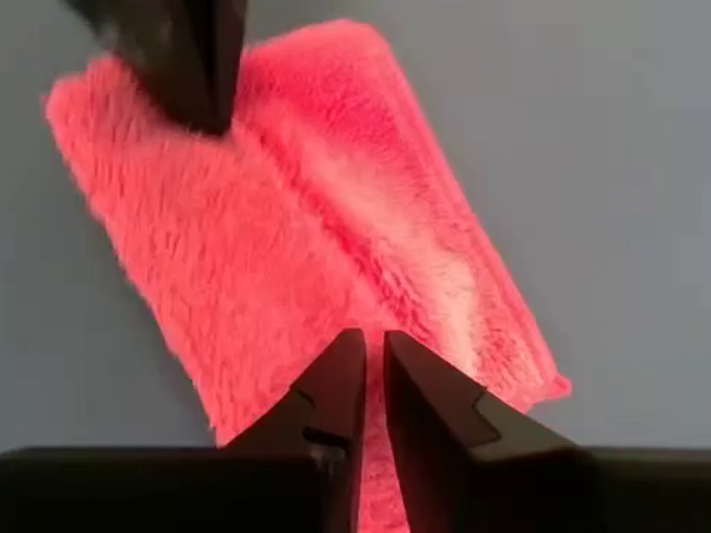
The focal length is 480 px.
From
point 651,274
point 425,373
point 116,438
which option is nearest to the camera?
point 425,373

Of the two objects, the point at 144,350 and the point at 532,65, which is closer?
the point at 144,350

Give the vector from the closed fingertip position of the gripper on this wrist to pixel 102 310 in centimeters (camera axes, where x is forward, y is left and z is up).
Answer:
(5.1, 9.1, 0.4)

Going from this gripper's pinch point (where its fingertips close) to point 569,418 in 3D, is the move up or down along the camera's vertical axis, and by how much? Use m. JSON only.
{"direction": "down", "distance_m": 0.039}

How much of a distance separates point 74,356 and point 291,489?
15.1 centimetres

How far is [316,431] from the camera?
6.1 cm

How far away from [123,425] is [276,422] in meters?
0.116

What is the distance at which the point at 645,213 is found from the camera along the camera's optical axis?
0.219 meters

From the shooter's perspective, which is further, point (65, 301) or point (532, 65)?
point (532, 65)

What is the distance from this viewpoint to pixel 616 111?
22.6 centimetres

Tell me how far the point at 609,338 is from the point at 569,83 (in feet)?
0.376

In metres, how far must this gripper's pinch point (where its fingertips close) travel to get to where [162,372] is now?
0.088

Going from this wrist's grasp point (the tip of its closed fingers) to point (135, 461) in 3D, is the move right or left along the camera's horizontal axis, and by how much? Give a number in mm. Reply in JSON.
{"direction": "left", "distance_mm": 20}

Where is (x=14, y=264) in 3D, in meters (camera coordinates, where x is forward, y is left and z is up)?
(0.157, 0.118, 0.001)

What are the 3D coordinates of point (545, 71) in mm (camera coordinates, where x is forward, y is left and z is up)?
(221, -85, 88)

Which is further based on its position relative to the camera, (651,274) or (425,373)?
(651,274)

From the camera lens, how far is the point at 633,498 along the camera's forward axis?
1.42 inches

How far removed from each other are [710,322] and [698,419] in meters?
0.043

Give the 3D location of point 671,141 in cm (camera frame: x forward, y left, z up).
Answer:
(23.0, -14.6, 5.8)

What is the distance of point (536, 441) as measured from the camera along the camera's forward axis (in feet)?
0.200

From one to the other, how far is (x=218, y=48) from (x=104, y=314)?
0.096 metres

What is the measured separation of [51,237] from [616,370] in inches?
8.73

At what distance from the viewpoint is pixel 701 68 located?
243 mm

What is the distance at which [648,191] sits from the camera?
22.2 centimetres

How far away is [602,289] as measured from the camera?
20.6 cm

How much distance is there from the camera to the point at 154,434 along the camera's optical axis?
0.154 meters

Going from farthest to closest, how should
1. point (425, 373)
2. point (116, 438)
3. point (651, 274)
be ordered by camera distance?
point (651, 274) → point (116, 438) → point (425, 373)
